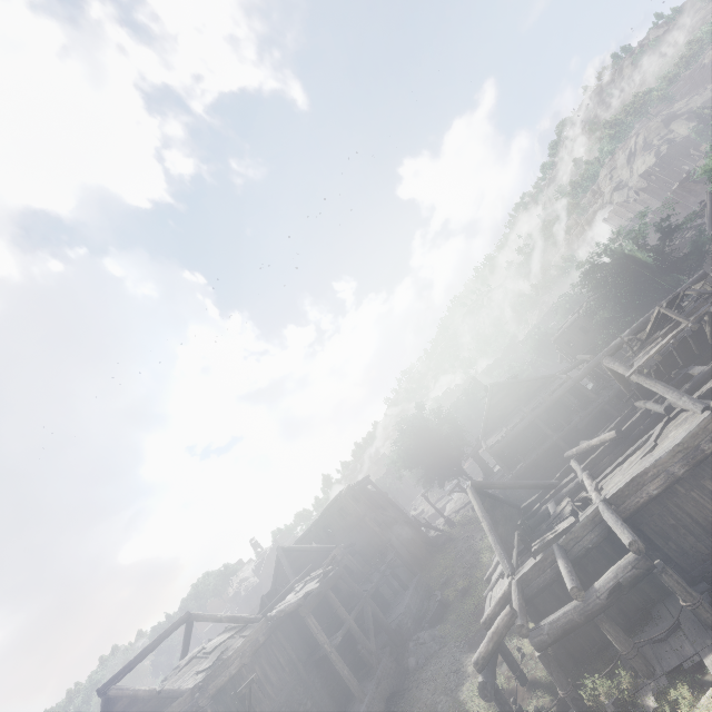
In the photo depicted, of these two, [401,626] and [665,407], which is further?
[401,626]

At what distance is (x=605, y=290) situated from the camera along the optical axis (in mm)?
31828

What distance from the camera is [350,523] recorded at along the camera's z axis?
3253 cm

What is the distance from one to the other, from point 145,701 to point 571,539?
19517 mm

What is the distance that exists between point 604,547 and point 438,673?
429 inches

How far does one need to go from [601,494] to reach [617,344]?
712 cm

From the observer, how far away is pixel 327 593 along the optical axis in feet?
67.8

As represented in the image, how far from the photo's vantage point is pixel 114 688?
16.5 m

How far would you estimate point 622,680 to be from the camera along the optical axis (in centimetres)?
1020

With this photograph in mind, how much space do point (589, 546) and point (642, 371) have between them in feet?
23.4

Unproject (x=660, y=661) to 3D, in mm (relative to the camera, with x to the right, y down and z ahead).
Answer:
(8594, 8625, 10055)

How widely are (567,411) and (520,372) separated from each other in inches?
2059

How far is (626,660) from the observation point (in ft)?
35.9

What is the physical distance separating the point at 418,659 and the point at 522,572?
1039 centimetres

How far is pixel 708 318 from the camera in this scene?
16.8 m

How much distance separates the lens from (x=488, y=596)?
1597cm

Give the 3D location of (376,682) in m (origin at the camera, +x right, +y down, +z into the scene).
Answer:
(1.01, 16.08, 17.53)

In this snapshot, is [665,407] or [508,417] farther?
[508,417]

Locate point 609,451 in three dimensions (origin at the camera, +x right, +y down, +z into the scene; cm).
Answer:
(1274, 479, 1792)

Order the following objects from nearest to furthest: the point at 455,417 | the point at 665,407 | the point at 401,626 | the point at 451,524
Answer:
the point at 665,407 < the point at 401,626 < the point at 451,524 < the point at 455,417

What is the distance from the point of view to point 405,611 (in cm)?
2255

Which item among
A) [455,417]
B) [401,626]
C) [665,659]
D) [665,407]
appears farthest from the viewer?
[455,417]

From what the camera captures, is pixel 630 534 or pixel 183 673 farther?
pixel 183 673
